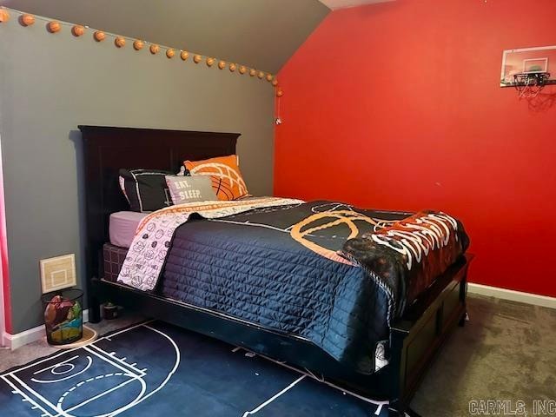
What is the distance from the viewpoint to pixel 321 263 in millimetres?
1920

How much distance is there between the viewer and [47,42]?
2467 mm

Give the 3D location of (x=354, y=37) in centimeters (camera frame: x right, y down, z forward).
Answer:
(68, -152, 388)

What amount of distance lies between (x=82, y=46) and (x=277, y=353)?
2.12 meters

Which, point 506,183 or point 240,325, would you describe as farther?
point 506,183

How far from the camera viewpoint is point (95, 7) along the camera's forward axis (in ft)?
8.35

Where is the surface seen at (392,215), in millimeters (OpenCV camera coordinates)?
(740, 48, 2828)

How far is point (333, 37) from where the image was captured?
13.1 ft

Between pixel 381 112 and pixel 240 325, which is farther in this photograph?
pixel 381 112

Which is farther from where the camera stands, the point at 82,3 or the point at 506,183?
the point at 506,183

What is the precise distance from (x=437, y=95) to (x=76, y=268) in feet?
9.81

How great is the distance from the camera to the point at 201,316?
229 cm

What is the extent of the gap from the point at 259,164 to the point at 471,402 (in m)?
2.85

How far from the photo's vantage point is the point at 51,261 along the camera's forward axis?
258 cm

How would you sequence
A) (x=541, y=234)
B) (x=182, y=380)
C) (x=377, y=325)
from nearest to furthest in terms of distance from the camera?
(x=377, y=325)
(x=182, y=380)
(x=541, y=234)

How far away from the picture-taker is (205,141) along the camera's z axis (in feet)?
11.5

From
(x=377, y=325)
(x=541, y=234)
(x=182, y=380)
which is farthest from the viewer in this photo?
(x=541, y=234)

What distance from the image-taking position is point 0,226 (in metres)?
2.40

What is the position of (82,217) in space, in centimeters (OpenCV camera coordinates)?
(-122, 6, 273)

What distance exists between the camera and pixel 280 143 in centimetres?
443

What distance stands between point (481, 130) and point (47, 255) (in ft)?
10.5

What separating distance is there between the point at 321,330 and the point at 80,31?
7.22ft

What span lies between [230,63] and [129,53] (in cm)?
107
